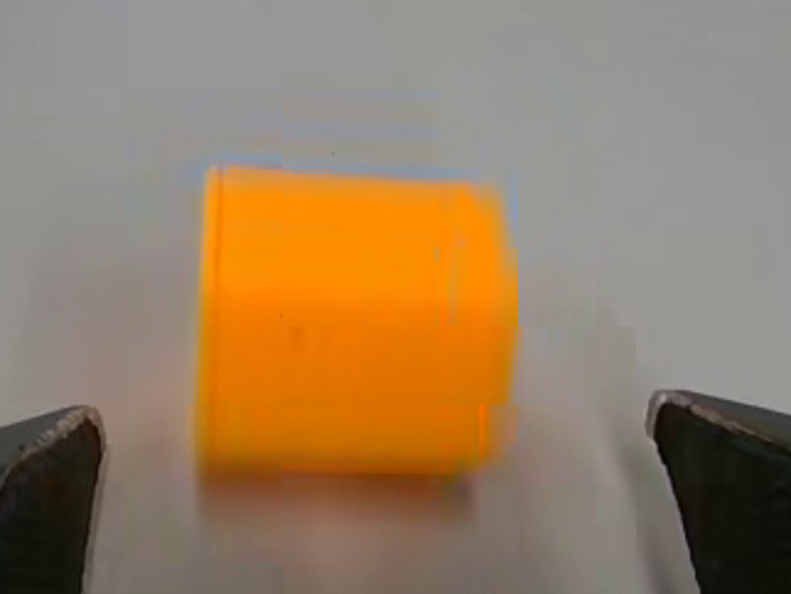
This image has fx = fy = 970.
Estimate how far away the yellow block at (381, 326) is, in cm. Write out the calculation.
Physical size: about 3.2 cm
Edges: (200, 320), (517, 331)
Size in pixels = sqrt((517 - 200)^2 + (331 - 320)^2) = 317 px
Depth = focal length * physical size / size in pixels = 970 * 3.2 / 317 = 9.8 cm
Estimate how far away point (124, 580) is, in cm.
10.0
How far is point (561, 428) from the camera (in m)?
0.115
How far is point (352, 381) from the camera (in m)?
0.099
